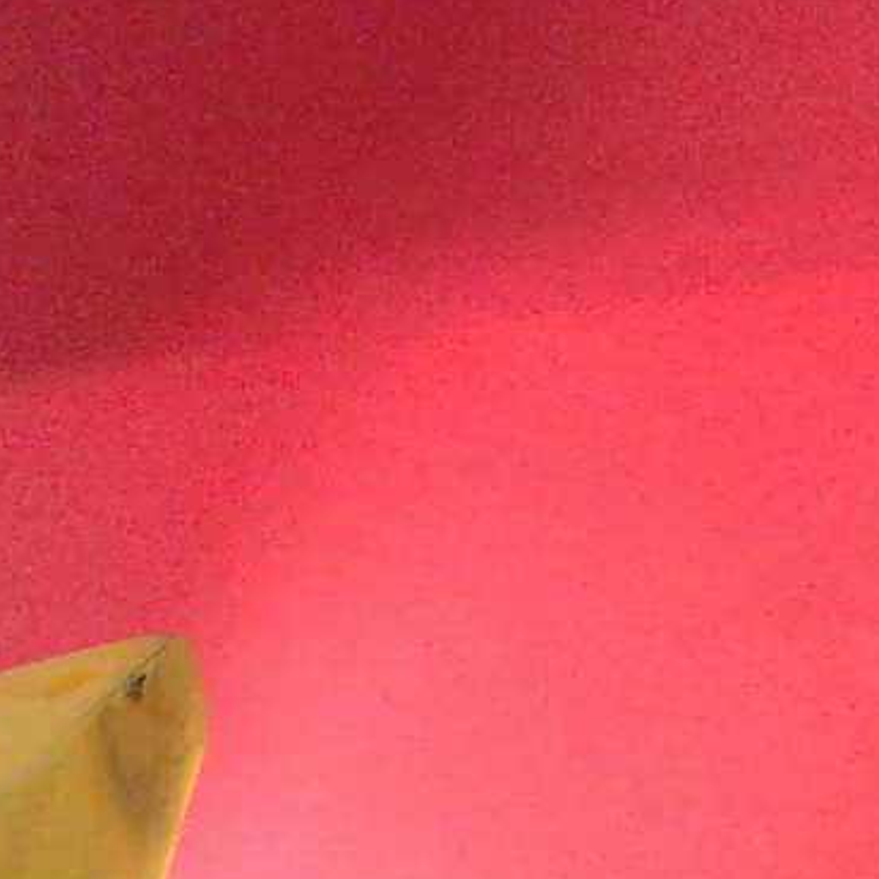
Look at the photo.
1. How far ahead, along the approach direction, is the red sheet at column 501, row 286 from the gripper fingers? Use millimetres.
47 millimetres.
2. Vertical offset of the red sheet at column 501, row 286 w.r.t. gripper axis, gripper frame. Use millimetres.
15 millimetres up.
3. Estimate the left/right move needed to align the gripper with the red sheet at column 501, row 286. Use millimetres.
8 millimetres to the left.
